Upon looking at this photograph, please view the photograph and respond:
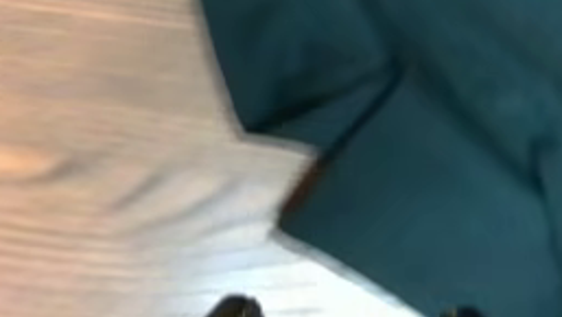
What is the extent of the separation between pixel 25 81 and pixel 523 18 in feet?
0.66

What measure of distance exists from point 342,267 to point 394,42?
0.10 metres

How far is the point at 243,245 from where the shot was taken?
0.31m

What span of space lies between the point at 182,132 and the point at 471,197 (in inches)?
4.78

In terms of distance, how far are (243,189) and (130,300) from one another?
0.252ft

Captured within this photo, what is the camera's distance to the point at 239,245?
1.031ft

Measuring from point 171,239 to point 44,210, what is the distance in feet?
0.18

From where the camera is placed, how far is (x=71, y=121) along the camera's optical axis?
304 mm

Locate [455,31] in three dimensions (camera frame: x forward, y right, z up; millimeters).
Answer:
(266, 68, 49)

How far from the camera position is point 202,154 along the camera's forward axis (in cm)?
30.1

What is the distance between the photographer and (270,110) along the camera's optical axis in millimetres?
289

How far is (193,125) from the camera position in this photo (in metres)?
0.30

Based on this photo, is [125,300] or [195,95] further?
[125,300]

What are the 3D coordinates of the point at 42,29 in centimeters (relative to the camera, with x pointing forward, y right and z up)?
(29.1, -9.5, 5.2)

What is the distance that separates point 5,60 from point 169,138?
73 mm

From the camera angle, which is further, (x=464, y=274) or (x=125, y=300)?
(x=125, y=300)

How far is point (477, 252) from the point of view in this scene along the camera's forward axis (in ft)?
0.97

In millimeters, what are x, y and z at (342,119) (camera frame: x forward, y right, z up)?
(285, 25, 16)

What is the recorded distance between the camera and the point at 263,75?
28.4 cm

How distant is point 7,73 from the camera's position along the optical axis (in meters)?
0.30

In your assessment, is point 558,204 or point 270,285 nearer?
point 558,204
